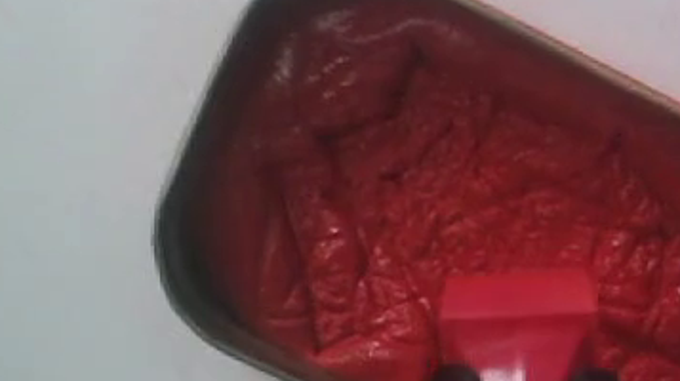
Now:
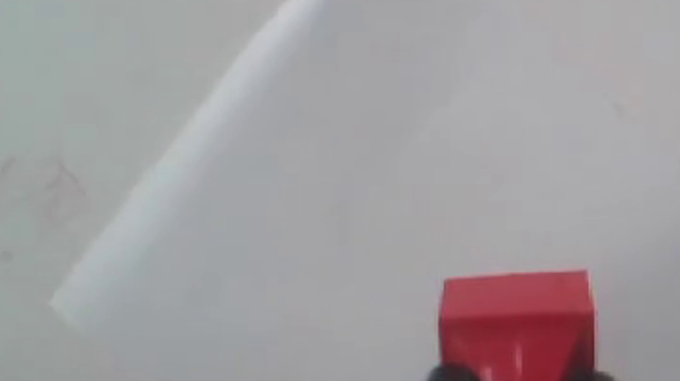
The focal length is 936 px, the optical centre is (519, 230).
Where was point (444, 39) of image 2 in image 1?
out of view
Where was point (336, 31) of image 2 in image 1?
out of view
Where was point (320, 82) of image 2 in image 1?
out of view
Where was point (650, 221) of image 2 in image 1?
out of view
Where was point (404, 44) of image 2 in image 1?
out of view
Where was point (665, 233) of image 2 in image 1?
out of view
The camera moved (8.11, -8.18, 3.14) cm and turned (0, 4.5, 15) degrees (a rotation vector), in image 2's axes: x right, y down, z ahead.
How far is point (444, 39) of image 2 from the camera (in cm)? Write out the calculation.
In image 1: out of view, so can't triangulate
Depth: about 17.0 cm
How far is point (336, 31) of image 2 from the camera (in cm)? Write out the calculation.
In image 1: out of view, so can't triangulate
Depth: about 16.8 cm
